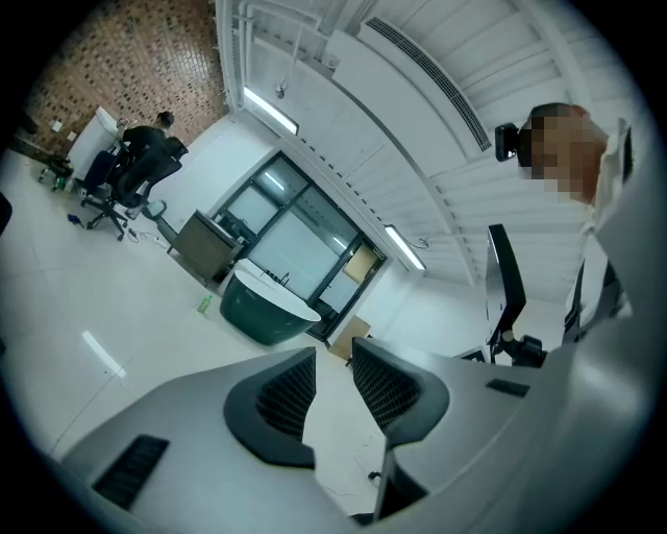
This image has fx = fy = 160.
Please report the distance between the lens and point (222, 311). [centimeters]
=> That's 157.6 cm.
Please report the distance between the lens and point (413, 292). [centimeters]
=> It's about 339.4 cm away.
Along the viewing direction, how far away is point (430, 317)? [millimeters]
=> Maybe 2727 mm.
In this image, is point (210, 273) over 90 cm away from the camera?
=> yes
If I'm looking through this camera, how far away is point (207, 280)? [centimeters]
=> Maybe 175.1 cm.
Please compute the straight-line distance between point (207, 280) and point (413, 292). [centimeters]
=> The distance is about 387.7 cm.
